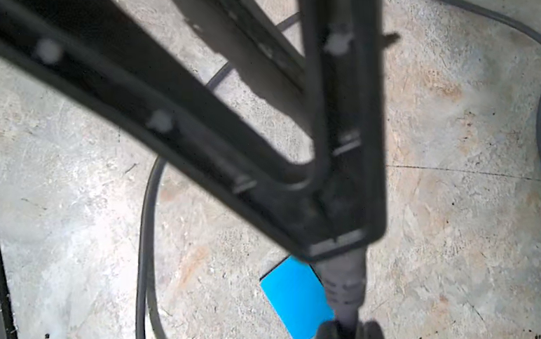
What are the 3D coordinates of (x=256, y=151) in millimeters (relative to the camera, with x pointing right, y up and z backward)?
(-2, 3, -75)

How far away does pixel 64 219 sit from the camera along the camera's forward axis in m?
0.303

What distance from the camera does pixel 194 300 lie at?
293mm

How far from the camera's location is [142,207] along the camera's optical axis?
0.981ft

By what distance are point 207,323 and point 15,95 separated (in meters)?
0.175

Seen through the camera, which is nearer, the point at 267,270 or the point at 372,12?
the point at 372,12

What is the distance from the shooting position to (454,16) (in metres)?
0.296

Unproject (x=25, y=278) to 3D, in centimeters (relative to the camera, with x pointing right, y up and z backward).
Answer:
(-13.3, -5.3, -30.2)

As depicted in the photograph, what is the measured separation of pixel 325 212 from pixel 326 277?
1.9 cm

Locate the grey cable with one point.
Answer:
(146, 271)

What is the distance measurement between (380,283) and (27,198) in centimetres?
21.1

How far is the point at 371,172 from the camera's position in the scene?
0.240 ft

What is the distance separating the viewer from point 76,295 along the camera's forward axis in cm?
29.8

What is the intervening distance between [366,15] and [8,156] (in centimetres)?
30.2

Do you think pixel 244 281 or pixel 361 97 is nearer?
pixel 361 97

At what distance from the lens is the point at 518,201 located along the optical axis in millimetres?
283

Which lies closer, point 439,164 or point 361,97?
point 361,97

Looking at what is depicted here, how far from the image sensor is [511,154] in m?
0.285
